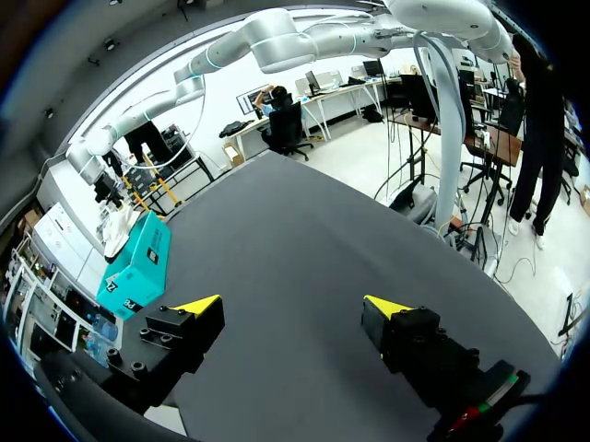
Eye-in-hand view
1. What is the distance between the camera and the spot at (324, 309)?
33 centimeters
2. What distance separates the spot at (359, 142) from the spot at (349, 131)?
62 centimeters
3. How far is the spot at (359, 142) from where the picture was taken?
256 centimeters
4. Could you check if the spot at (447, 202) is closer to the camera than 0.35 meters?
No
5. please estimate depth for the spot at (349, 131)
302 centimeters
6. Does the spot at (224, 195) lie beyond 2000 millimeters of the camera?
No
